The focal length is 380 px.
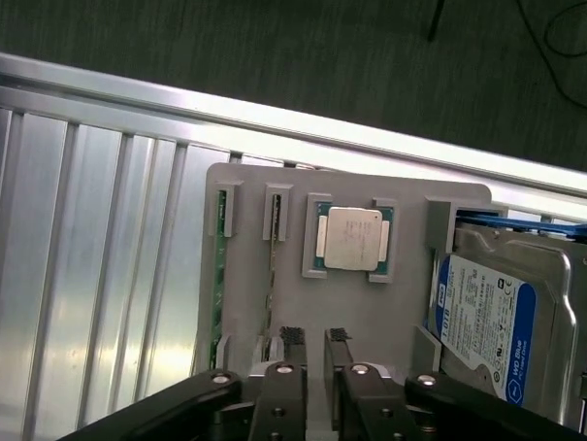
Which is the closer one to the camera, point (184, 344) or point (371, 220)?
point (371, 220)

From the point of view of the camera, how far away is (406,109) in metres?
1.114

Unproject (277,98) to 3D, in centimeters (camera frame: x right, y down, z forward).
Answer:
(-4.7, -35.0, 110.0)

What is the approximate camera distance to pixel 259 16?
108.7 cm

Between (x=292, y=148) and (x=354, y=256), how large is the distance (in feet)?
0.295

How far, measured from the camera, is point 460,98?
1121mm

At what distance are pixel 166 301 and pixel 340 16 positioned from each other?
1.065 meters

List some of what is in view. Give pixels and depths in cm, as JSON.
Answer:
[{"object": "square silver CPU", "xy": [353, 238], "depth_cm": 26.2}, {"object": "blue-and-white-labelled hard drive", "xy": [494, 324], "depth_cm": 19.0}, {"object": "grey holder", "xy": [406, 277], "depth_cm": 27.8}]

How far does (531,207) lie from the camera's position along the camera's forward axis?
285 millimetres

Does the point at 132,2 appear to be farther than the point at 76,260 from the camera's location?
Yes

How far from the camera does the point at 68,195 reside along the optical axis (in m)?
0.276

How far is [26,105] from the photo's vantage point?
10.64 inches

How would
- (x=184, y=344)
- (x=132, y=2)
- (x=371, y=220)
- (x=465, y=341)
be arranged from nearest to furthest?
1. (x=465, y=341)
2. (x=371, y=220)
3. (x=184, y=344)
4. (x=132, y=2)

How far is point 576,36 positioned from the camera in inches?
44.68

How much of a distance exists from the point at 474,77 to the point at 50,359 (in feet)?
4.020

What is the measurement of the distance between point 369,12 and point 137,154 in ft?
3.439

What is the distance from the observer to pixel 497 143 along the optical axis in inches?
44.48

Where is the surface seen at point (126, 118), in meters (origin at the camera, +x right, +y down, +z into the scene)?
(-0.119, -0.073, 0.273)
